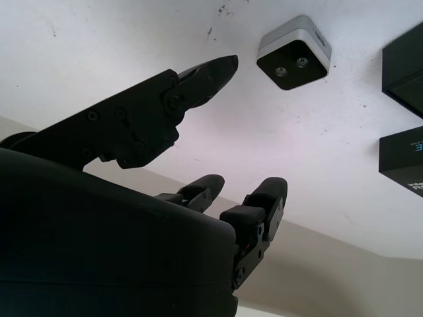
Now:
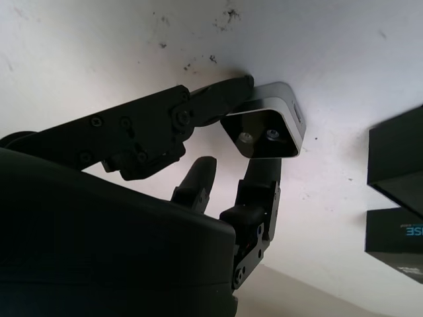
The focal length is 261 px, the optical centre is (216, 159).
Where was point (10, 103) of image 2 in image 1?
[48, 70]
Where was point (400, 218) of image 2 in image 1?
[410, 138]
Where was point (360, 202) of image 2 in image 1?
[373, 130]
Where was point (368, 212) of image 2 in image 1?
[380, 139]
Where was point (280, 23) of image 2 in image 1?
out of view
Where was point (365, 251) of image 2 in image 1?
[379, 171]
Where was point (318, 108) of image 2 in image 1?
[337, 34]
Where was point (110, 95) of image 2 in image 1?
[146, 47]
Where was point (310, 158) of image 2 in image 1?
[329, 88]
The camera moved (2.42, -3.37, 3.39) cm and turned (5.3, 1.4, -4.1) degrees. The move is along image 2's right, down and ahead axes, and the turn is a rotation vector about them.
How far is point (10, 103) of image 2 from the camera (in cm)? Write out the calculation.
Same point in image 1: (48, 70)
Lens distortion: small
Without the rotation = (48, 70) rotated by (-5.3, -1.4, 4.1) degrees = (50, 83)
Parallax in x = 50 − 10 = 40 px
Pixels from centre = 50 − 216 = -166 px
Depth = (focal length × move right − pixels from centre × move ahead) / parallax = (261 × 2.42 − (-166) × 3.39) / 40 = (631.62 − (-562.74)) / 40 = 1194.36 / 40 = 29.9 cm
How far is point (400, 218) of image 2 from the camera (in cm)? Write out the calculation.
Same point in image 1: (410, 138)
Lens distortion: small
Without the rotation = (410, 138) rotated by (-5.3, -1.4, 4.1) degrees = (400, 176)
Parallax in y = 176 − 218 = -42 px
Pixels from centre = 176 − 159 = 17 px
Depth = (focal length × move down − pixels from centre × move ahead) / parallax = (261 × (-3.37) − 17 × 3.39) / (-42) = (-879.57 − 57.63) / (-42) = -937.2 / (-42) = 22.3 cm
